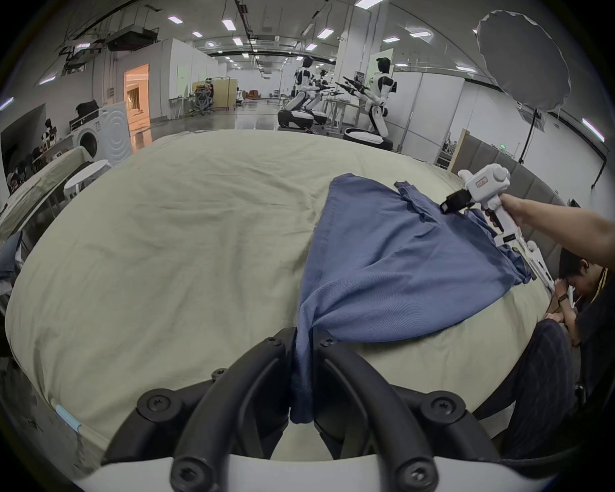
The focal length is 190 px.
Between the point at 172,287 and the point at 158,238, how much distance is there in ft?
0.334

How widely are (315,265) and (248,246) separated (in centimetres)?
9.4

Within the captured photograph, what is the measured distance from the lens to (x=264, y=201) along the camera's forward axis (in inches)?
13.17

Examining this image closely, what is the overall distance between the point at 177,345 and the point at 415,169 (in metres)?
1.049

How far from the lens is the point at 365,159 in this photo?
701 mm

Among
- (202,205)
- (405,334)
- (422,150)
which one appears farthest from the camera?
(422,150)

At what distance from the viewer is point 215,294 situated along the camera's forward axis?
0.615ft

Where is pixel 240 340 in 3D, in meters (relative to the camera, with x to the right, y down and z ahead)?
(-0.063, 0.090, 0.158)

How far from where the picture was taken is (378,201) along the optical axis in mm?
381

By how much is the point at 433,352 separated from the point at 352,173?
0.494 metres

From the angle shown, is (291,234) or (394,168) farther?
(394,168)

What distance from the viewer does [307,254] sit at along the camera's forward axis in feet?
0.827

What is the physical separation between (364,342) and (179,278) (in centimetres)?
21.5

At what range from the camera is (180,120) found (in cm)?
421.4

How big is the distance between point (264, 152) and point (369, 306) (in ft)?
1.846

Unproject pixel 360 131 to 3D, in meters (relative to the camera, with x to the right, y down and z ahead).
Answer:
(0.793, -1.692, 2.411)

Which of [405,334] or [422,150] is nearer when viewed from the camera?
[405,334]

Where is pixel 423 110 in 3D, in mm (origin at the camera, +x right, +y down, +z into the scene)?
(2007, -2335, 2325)

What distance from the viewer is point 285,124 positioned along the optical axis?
3.293 meters

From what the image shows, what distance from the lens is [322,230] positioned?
28.3cm

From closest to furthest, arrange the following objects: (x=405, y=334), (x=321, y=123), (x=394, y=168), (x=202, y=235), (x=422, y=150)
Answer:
(x=405, y=334) < (x=202, y=235) < (x=394, y=168) < (x=422, y=150) < (x=321, y=123)

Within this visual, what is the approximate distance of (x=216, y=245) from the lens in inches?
9.42
